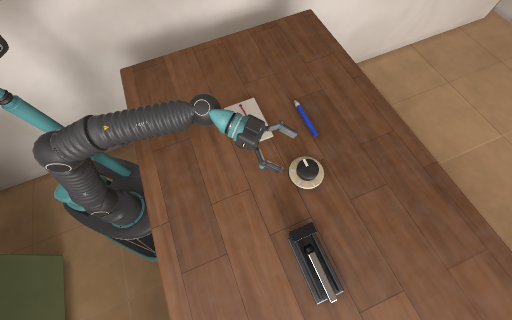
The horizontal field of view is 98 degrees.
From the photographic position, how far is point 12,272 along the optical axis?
106.4 centimetres

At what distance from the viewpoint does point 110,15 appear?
96.8 centimetres

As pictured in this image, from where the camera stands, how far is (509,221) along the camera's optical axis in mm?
1375

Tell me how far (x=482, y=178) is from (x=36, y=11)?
2.57 m

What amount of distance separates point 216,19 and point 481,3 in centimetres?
237.0

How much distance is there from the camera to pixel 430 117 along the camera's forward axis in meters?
1.70

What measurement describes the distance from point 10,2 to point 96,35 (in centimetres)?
26.4

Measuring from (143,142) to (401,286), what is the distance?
34.62 inches

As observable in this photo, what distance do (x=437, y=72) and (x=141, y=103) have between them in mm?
2291

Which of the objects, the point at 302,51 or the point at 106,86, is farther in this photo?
the point at 106,86

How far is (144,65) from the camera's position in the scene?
92.3 cm

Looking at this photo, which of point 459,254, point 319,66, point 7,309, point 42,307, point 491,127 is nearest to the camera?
point 459,254

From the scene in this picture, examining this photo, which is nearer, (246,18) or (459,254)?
(459,254)

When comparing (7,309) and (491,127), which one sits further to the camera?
(491,127)

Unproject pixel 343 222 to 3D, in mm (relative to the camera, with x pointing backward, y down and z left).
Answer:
(-633, 179, -251)

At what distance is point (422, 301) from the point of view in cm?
54.9

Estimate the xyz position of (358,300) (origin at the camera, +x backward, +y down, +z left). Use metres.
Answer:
(-0.555, 0.353, -0.258)

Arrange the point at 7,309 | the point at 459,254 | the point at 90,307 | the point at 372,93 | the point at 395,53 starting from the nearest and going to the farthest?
the point at 459,254 < the point at 372,93 < the point at 7,309 < the point at 90,307 < the point at 395,53

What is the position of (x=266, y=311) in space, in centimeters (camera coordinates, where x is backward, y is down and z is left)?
(-55.5, 38.0, -2.6)

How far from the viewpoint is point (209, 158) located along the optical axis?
28.93 inches

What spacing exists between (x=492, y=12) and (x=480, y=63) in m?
0.75

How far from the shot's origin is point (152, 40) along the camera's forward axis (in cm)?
112.5

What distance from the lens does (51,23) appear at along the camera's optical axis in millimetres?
914
